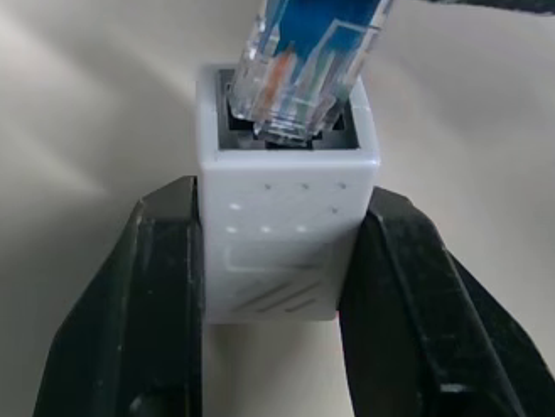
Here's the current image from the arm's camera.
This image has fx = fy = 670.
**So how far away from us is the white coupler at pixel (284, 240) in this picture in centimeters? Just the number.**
8.4

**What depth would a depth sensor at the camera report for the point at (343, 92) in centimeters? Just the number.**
7.5

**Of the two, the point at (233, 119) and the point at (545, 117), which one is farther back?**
point at (545, 117)

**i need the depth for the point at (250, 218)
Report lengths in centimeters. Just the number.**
8.1

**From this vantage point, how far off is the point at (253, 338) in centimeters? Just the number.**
9.7

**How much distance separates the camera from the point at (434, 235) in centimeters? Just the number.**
8.0

